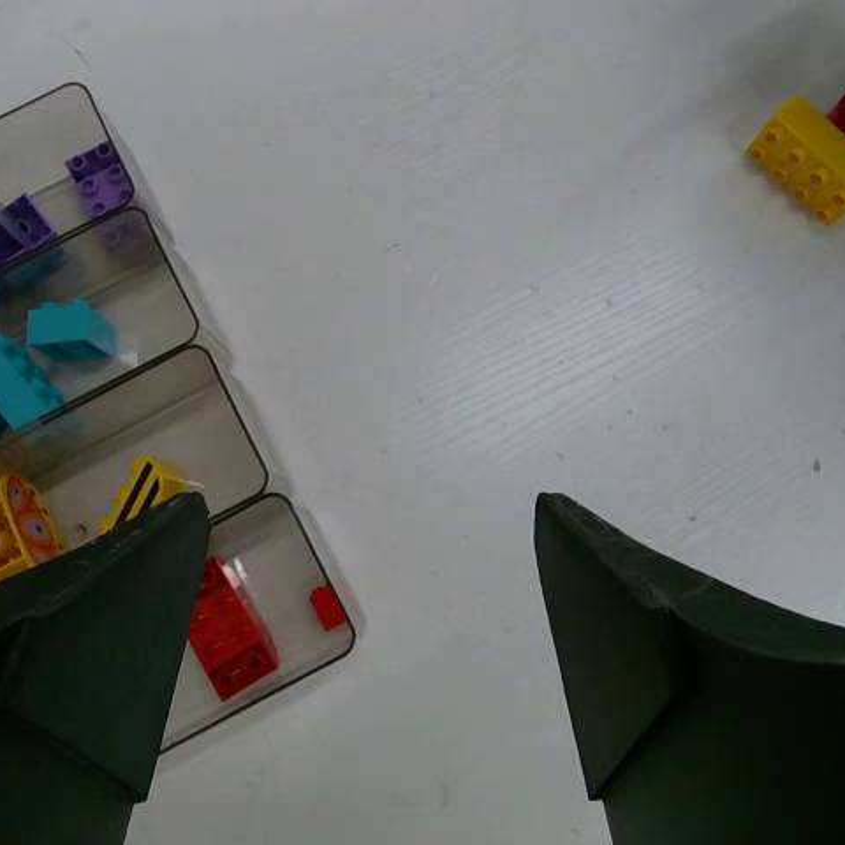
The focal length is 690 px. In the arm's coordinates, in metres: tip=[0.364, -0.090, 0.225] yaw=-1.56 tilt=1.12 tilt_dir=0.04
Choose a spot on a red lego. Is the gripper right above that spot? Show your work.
Red lego: pixel (326, 602)
Going straight down, the gripper lands at: (406, 557)
Error right in the image ≈ -0.038 m
Error up in the image ≈ -0.023 m
Image right, in the arm's axes = (cos(yaw), sin(yaw)) = (cos(-1.56), sin(-1.56)) = (0.011, -1.000)
Image up, in the arm's axes = (-sin(yaw), cos(yaw)) = (1.000, 0.011)
Move = error right · image right + error up · image up = -0.038 · (0.011, -1.000) + (-0.023) · (1.000, 0.011) = (-0.023, 0.038) m
Goal = tip + move = (0.364, -0.090) + (-0.023, 0.038) = (0.341, -0.052) m
Length of the move = √((-0.023)² + 0.038²) = 0.044 m
Lined up (within 0.02 m)? 0.044 ≥ 0.02, so no
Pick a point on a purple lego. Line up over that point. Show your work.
Purple lego: pixel (102, 180)
Going straight down, the gripper lands at: (406, 557)
Error right in the image ≈ -0.165 m
Error up in the image ≈ 0.204 m
Image right, in the arm's axes = (cos(yaw), sin(yaw)) = (cos(-1.56), sin(-1.56)) = (0.011, -1.000)
Image up, in the arm's axes = (-sin(yaw), cos(yaw)) = (1.000, 0.011)
Move = error right · image right + error up · image up = -0.165 · (0.011, -1.000) + 0.204 · (1.000, 0.011) = (0.202, 0.167) m
Goal = tip + move = (0.364, -0.090) + (0.202, 0.167) = (0.566, 0.077) m
Length of the move = √(0.202² + 0.167²) = 0.262 m
Lined up before moving (within 0.02 m)? 0.262 ≥ 0.02, so no
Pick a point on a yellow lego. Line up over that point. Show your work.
Yellow lego: pixel (803, 150)
Going straight down, the gripper lands at: (406, 557)
Error right in the image ≈ 0.213 m
Error up in the image ≈ 0.209 m
Image right, in the arm's axes = (cos(yaw), sin(yaw)) = (cos(-1.56), sin(-1.56)) = (0.011, -1.000)
Image up, in the arm's axes = (-sin(yaw), cos(yaw)) = (1.000, 0.011)
Move = error right · image right + error up · image up = 0.213 · (0.011, -1.000) + 0.209 · (1.000, 0.011) = (0.211, -0.211) m
Goal = tip + move = (0.364, -0.090) + (0.211, -0.211) = (0.575, -0.301) m
Length of the move = √(0.211² + (-0.211)²) = 0.298 m
Lined up before moving (within 0.02 m)? 0.298 ≥ 0.02, so no
